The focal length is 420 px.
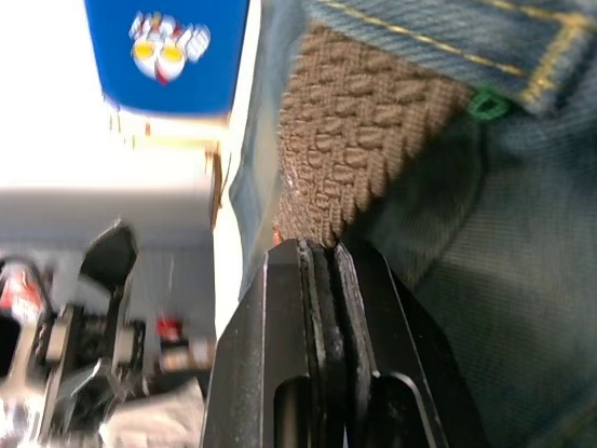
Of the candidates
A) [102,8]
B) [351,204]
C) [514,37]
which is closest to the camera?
[514,37]

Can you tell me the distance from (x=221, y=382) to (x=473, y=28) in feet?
0.201

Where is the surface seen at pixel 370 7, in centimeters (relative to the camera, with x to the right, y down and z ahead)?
(1.2, -3.6, 7.1)

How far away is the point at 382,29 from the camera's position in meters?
0.070

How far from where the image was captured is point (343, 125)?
0.255ft

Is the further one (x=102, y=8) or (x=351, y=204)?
(x=102, y=8)

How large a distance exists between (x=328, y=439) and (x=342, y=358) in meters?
0.012

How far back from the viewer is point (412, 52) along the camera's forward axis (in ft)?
0.218

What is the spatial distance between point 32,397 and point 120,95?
0.533m

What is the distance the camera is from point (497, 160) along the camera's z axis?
3.01 inches

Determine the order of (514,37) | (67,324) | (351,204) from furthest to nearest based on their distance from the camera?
(67,324) > (351,204) > (514,37)

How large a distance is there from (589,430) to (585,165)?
43 mm

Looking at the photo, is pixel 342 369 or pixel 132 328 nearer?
pixel 342 369

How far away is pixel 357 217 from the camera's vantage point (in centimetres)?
8.1

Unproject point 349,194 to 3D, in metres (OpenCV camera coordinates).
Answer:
(0.009, -0.005, 0.079)

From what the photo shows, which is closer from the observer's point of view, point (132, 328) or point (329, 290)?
point (329, 290)

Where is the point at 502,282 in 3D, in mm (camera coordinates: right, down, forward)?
(41, 12, 85)

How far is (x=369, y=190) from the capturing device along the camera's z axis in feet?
0.251

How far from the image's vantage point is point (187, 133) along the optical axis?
77.4 centimetres

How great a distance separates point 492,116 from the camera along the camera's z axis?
0.222 ft

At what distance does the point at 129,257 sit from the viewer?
0.256 m

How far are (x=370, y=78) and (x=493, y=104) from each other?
0.066ft

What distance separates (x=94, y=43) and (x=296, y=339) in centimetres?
65.5
